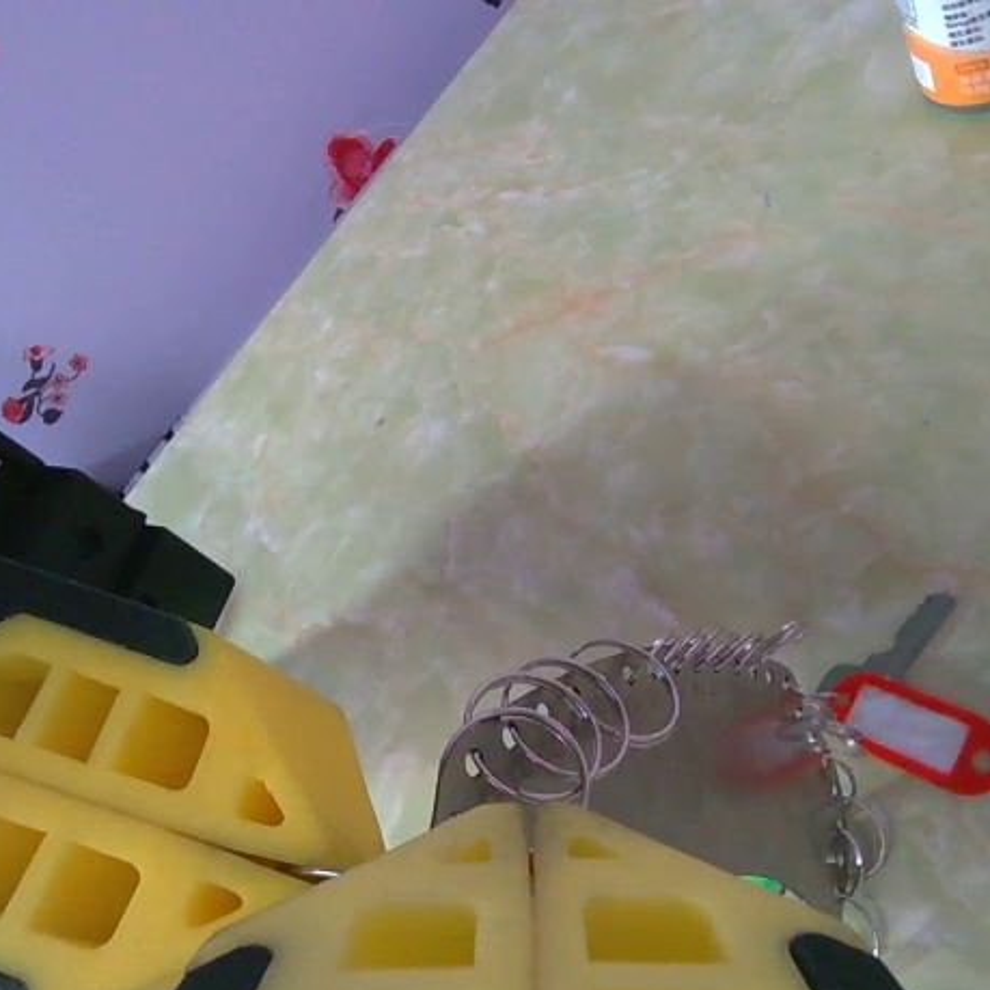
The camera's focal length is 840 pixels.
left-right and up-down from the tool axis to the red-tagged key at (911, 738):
Right by 10.9 centimeters, down by 8.2 centimeters.
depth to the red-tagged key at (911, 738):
23.4 centimeters.
